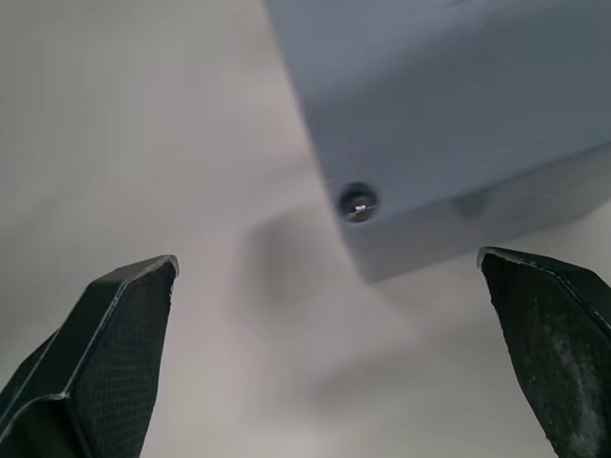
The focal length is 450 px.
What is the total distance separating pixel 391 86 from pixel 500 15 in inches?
0.97

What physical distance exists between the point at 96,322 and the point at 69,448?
0.057ft

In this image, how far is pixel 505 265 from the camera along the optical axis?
0.291 ft

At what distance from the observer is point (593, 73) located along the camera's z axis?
0.08 m

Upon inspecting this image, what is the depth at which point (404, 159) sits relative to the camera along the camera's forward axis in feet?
0.28

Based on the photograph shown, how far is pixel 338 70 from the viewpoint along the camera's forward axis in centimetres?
9.2

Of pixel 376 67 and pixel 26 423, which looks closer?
pixel 26 423

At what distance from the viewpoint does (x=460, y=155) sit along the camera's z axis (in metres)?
0.08

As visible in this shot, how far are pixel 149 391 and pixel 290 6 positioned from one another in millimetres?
86

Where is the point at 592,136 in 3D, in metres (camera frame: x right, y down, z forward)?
(0.050, -0.016, 0.078)

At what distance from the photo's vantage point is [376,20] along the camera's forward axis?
93 millimetres

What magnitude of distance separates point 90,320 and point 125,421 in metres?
0.02

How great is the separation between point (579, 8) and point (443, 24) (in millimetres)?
24

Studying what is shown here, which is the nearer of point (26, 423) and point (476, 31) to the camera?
point (26, 423)

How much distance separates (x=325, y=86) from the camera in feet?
0.30

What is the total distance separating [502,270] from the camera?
0.294ft

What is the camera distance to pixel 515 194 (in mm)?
92

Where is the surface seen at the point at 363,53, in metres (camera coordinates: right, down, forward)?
(0.012, -0.036, 0.091)

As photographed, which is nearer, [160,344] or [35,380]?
[35,380]

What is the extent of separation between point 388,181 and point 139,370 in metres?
0.06

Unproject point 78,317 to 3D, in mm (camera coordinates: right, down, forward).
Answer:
(-35, 14, 67)
